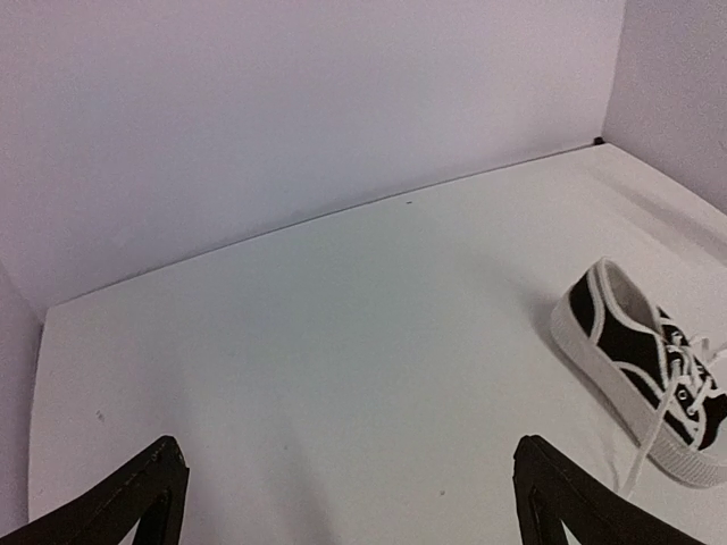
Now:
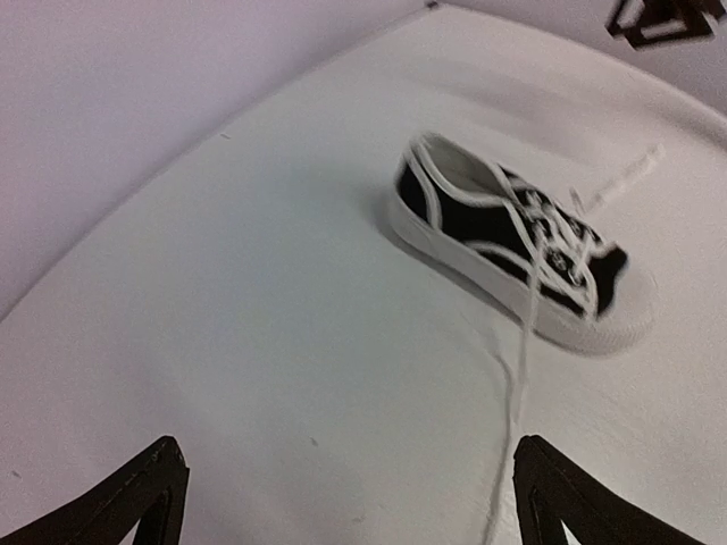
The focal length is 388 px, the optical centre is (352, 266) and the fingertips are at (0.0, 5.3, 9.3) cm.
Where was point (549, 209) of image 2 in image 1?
[686, 351]
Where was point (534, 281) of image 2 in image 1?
[662, 405]
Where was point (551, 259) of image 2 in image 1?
[678, 391]
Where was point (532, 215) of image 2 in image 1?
[672, 351]
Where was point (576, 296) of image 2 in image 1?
[690, 431]
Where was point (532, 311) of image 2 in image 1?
[651, 436]
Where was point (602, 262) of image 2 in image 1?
[713, 403]
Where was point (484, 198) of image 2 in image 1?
[640, 326]
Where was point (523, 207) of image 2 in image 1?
[667, 343]
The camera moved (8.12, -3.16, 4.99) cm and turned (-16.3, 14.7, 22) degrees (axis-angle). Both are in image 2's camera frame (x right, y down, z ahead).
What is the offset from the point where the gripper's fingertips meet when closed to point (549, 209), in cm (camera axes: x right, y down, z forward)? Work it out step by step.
Match in image 1: (686, 351)
Lens distortion: too large to triangulate
Estimated depth ≈ 24.4 cm
Right of the camera ≈ 13.7 cm
Down from the camera ≈ -3.9 cm
Offset = (right, down, depth) − fingertips = (13.7, -3.9, 24.4) − (0.0, 5.3, 9.3) = (13.7, -9.2, 15.1) cm
Between the fingers? no
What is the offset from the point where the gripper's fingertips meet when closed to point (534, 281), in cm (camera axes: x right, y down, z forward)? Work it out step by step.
Match in image 1: (662, 405)
Lens distortion: too large to triangulate
Estimated depth ≈ 24.3 cm
Right of the camera ≈ 12.3 cm
Down from the camera ≈ 1.0 cm
Offset = (right, down, depth) − fingertips = (12.3, 1.0, 24.3) − (0.0, 5.3, 9.3) = (12.3, -4.3, 15.0) cm
Between the fingers? no
